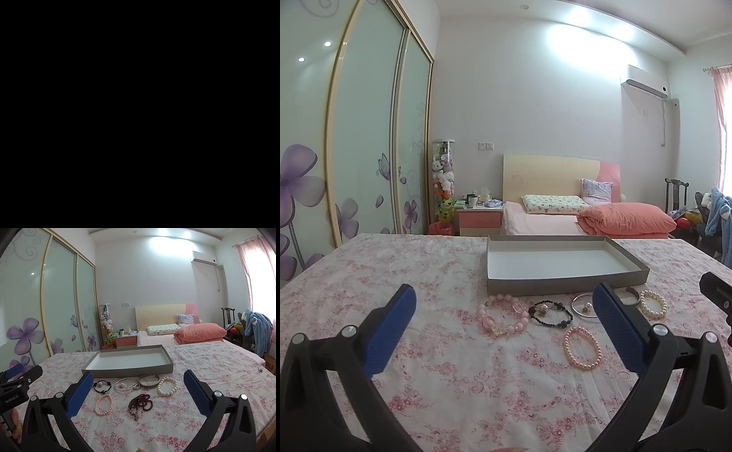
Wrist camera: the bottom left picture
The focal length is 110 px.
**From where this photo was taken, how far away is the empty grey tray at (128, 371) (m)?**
0.340 m

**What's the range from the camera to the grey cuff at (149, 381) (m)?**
0.316 m

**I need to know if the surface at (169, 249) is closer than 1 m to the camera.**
No

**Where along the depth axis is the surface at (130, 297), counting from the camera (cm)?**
232.9 cm

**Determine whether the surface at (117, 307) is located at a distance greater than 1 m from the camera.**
Yes

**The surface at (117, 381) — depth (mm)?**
326 mm

